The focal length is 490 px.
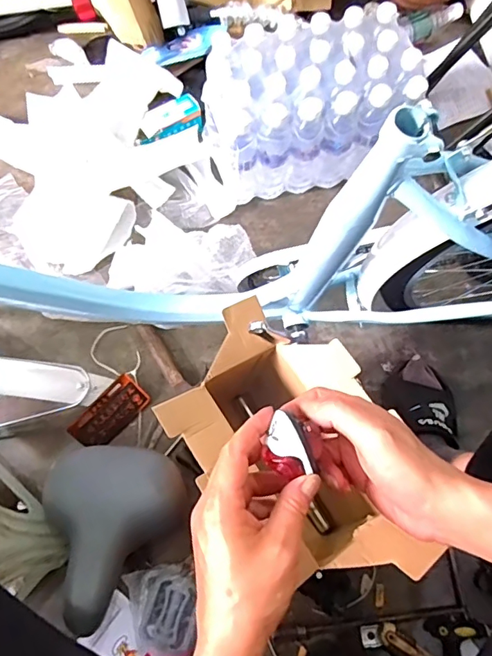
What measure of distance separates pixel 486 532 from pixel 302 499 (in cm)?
12.2

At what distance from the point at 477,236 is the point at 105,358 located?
2.101 ft

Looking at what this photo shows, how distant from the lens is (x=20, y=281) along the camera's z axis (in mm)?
562

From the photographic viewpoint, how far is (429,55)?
116.8cm

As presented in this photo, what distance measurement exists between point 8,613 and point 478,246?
0.574m

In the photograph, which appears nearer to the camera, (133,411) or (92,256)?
(133,411)

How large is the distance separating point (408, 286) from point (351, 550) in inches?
13.75

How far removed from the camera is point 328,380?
2.081ft

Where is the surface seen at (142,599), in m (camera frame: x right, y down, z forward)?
(-0.150, 0.392, 0.697)

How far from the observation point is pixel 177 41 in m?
1.100

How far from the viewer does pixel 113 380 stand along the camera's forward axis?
0.818m

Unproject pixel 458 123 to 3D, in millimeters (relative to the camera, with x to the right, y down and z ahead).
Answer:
(474, -455, 1087)

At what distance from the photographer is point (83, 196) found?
0.935 m

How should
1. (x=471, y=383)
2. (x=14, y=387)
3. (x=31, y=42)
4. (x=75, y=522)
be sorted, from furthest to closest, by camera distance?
1. (x=31, y=42)
2. (x=471, y=383)
3. (x=14, y=387)
4. (x=75, y=522)

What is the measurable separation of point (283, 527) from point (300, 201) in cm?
78.0

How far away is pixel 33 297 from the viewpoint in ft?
1.900

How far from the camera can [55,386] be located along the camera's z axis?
0.761 metres

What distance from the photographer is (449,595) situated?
0.750 metres

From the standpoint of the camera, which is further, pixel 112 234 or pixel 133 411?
pixel 112 234

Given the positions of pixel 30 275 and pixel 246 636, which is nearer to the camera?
pixel 246 636

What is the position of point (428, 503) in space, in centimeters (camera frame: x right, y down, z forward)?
(12.4, 11.9, 33.0)

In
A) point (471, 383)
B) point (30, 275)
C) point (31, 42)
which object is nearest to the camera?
point (30, 275)

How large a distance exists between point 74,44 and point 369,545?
1181 mm
